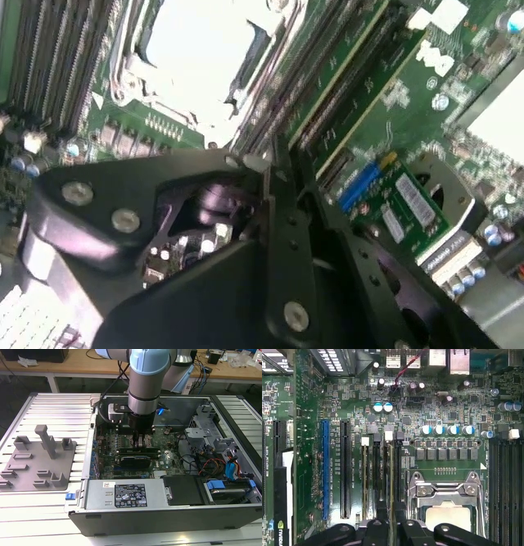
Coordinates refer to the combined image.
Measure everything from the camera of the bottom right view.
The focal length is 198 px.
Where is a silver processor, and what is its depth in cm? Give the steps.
Position in the image: (444, 518)
Endpoints: (426, 515), (470, 516)
Size in the image = √((470 - 426)² + (516 - 515)²) = 44 px
True size ≈ 4.2 cm
Distance = focal length · true size / size in the image = 198 · 4.2 / 44 = 18.9 cm
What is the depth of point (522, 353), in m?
0.17
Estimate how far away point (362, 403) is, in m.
0.19
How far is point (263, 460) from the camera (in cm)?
18.3
